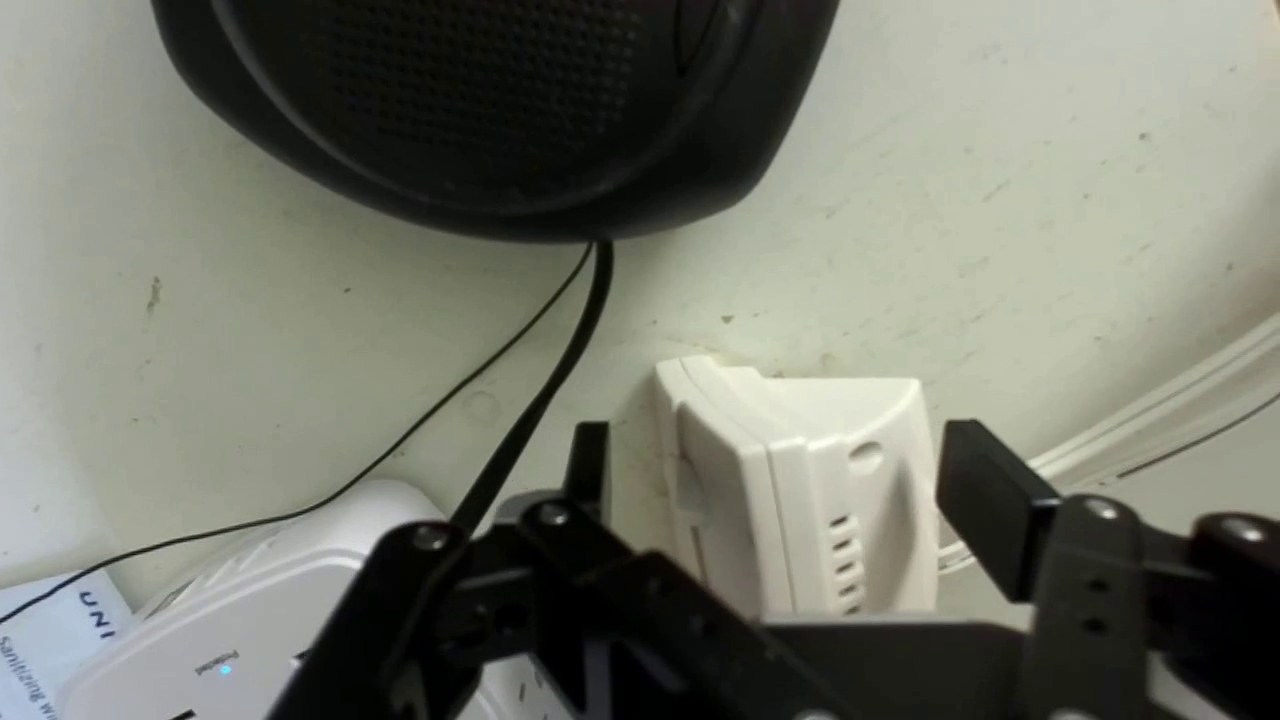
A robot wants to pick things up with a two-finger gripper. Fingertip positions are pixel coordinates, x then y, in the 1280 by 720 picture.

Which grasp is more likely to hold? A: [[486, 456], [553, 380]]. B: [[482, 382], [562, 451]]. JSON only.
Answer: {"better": "B", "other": "too_narrow"}

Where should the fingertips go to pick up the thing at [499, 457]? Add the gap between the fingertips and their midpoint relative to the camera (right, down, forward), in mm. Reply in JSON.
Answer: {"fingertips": [[472, 392], [565, 445]], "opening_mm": 29, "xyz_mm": [-34, 15, 197]}

